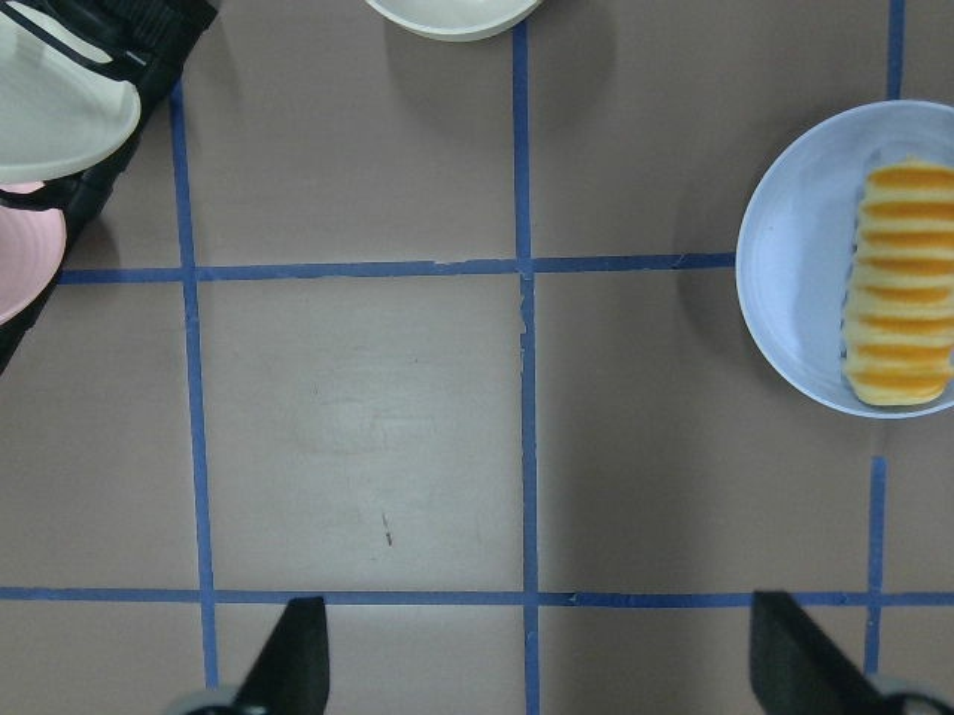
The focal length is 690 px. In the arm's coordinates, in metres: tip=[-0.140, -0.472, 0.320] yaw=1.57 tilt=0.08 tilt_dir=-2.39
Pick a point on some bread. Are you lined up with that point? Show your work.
Bread: pixel (899, 306)
Where the gripper would land: (528, 415)
Offset right in the picture ≈ 0.231 m
Offset up in the picture ≈ 0.072 m
Picture right, in the arm's axes = (cos(yaw), sin(yaw)) = (cos(1.57), sin(1.57)) = (0.001, 1.000)
Picture up, in the arm's axes = (-sin(yaw), cos(yaw)) = (-1.000, 0.001)
Move = offset right × picture right + offset up × picture up = 0.231 × (0.001, 1.000) + 0.072 × (-1.000, 0.001) = (-0.072, 0.231) m
Goal = tip + move = (-0.140, -0.472) + (-0.072, 0.231) = (-0.212, -0.241) m
Distance to move = √((-0.072)² + 0.231²) = 0.242 m
Lined up (within 0.02 m)? 0.242 ≥ 0.02, so no
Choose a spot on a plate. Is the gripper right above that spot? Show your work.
Plate: pixel (796, 234)
Where the gripper would land: (528, 415)
Offset right in the picture ≈ 0.182 m
Offset up in the picture ≈ 0.121 m
Picture right, in the arm's axes = (cos(yaw), sin(yaw)) = (cos(1.57), sin(1.57)) = (0.001, 1.000)
Picture up, in the arm's axes = (-sin(yaw), cos(yaw)) = (-1.000, 0.001)
Move = offset right × picture right + offset up × picture up = 0.182 × (0.001, 1.000) + 0.121 × (-1.000, 0.001) = (-0.121, 0.182) m
Goal = tip + move = (-0.140, -0.472) + (-0.121, 0.182) = (-0.261, -0.290) m
Distance to move = √((-0.121)² + 0.182²) = 0.219 m
Lined up (within 0.02 m)? 0.219 ≥ 0.02, so no
